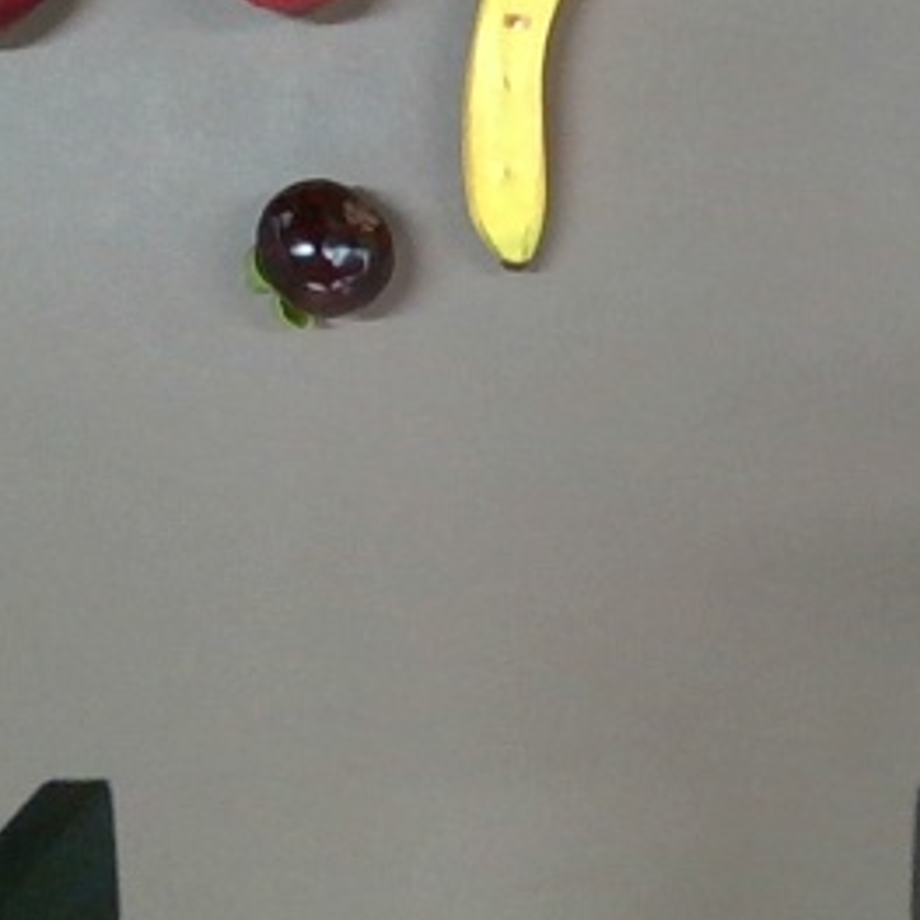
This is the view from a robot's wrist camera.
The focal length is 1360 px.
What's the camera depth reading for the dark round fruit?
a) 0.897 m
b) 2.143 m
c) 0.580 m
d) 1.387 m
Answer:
c)
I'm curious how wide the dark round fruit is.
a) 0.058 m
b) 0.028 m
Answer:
a)
